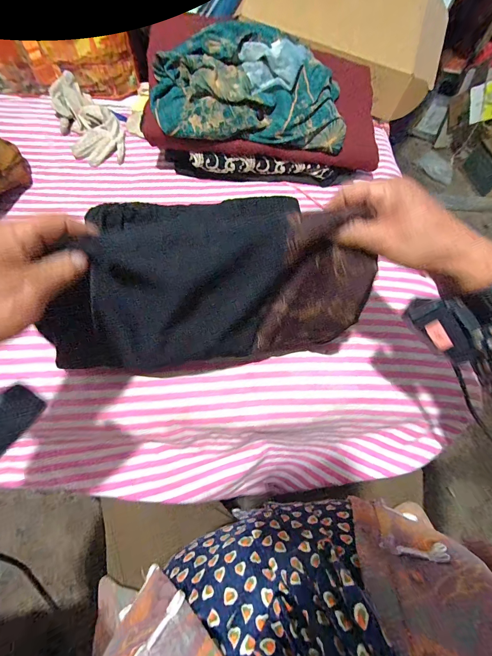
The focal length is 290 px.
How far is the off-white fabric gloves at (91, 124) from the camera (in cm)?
56.4
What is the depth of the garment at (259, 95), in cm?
47.0
